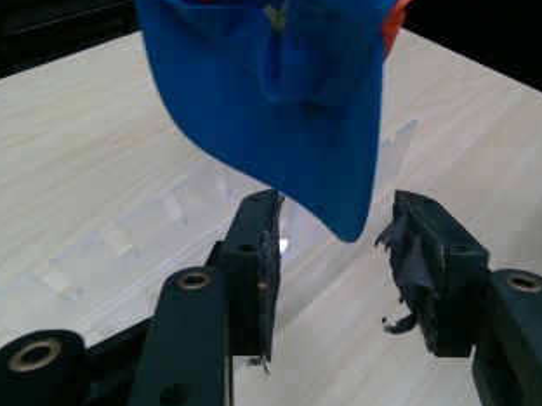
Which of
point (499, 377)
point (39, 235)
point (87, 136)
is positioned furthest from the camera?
point (87, 136)

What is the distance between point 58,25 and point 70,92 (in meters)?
0.746

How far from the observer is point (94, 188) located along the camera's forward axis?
0.335m

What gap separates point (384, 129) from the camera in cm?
38.8

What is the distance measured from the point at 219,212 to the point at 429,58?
367mm

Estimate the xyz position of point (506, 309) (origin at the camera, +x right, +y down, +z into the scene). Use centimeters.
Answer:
(3.9, 1.8, 6.0)

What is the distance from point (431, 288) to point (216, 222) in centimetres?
23.7

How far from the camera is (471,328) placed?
2.92 inches

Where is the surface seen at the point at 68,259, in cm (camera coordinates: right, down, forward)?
(-11.2, 3.1, 22.0)

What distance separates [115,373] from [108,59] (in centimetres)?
46.7

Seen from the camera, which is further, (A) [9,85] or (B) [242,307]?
(A) [9,85]

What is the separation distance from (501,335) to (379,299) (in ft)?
0.714

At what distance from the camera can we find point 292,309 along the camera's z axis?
0.266 meters

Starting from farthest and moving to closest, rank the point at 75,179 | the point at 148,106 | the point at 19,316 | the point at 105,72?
the point at 105,72 → the point at 148,106 → the point at 75,179 → the point at 19,316

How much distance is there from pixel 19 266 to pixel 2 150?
0.440ft

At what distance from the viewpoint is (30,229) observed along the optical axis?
1.011 feet

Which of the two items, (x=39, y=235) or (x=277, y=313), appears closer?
(x=277, y=313)

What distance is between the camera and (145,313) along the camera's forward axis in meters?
0.263

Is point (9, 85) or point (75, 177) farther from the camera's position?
point (9, 85)

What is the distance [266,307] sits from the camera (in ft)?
0.259

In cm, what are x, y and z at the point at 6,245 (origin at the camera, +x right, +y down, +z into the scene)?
(-19.7, 3.2, 29.9)

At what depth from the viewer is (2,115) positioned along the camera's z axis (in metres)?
0.393

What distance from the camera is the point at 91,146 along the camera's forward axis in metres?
0.366
